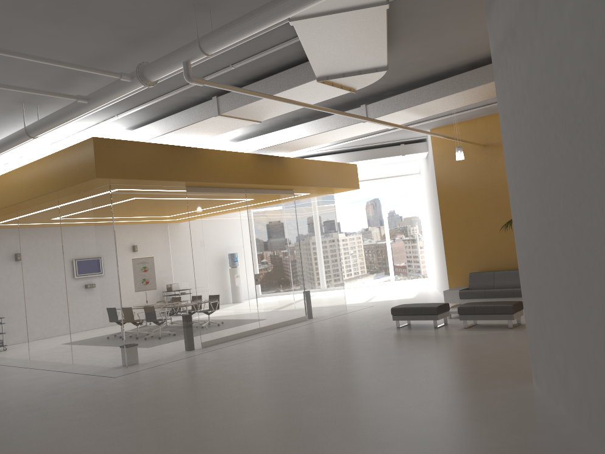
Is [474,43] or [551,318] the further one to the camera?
[474,43]

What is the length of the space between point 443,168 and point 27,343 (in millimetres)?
10671

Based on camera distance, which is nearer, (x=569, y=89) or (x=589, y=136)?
(x=589, y=136)

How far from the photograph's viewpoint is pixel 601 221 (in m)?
3.50

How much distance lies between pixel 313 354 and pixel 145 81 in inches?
197

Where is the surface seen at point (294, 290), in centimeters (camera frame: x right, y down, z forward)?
(-19, 156, 1332)

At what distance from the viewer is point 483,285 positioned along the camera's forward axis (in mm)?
12826

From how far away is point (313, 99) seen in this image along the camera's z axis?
868 cm

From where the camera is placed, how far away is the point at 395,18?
6.84 m

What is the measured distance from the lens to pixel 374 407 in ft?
18.7

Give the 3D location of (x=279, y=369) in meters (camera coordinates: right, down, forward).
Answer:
(-0.34, 2.12, 8.05)

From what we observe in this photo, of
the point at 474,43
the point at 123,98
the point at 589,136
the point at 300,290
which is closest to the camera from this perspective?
the point at 589,136

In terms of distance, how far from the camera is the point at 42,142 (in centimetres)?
1110

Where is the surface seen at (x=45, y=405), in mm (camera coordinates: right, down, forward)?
(-3518, 2439, 7415)

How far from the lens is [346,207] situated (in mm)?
22475

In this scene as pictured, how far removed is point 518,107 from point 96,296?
26.4 ft

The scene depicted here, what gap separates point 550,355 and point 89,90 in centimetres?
721

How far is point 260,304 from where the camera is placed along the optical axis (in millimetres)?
12339

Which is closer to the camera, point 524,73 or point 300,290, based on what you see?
point 524,73

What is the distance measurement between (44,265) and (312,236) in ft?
20.8

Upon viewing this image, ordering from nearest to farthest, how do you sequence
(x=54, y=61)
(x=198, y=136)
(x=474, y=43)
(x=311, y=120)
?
(x=54, y=61) → (x=474, y=43) → (x=198, y=136) → (x=311, y=120)

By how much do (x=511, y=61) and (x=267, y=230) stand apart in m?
8.24

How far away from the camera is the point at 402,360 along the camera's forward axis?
7.76 meters
